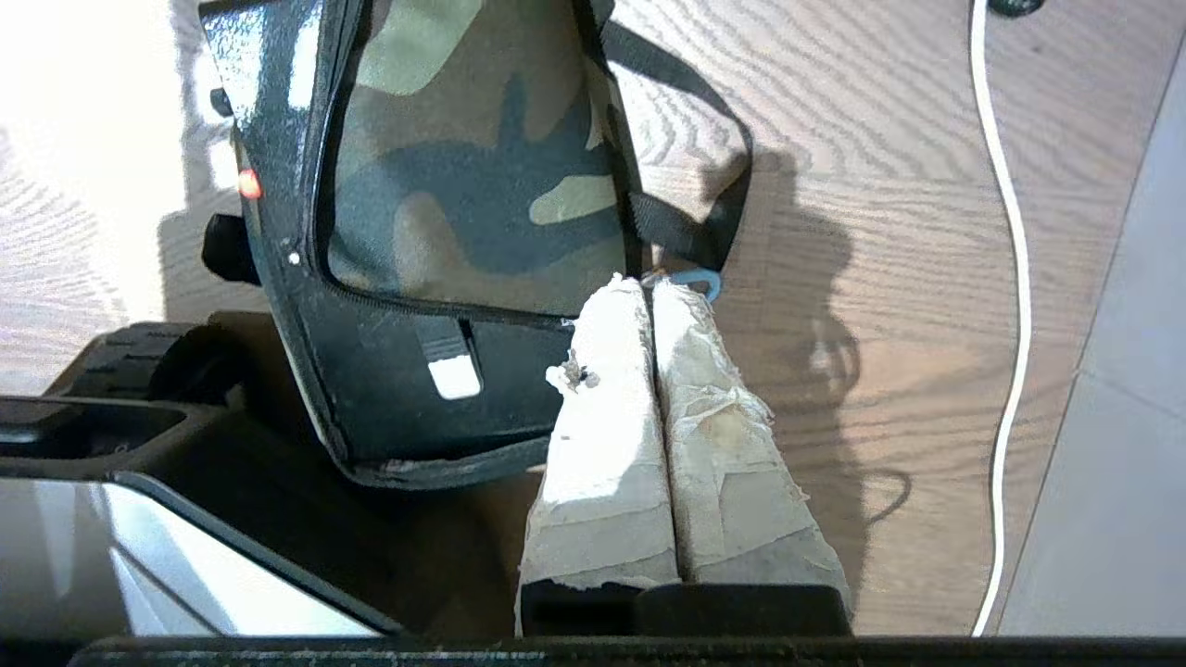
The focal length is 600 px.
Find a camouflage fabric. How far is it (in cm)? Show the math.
Location: (475, 197)
Edge pixels: (339, 140), (610, 161)
Apparent span = √((610 − 339)² + (161 − 140)²) = 272 px
True span ≈ 14.1 cm
Depth = focal length × true span ÷ apparent span = 600 × 14.1 ÷ 272 = 31.1 cm
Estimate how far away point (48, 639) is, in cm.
29.9
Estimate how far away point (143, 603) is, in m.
0.290
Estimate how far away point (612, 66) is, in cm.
44.1
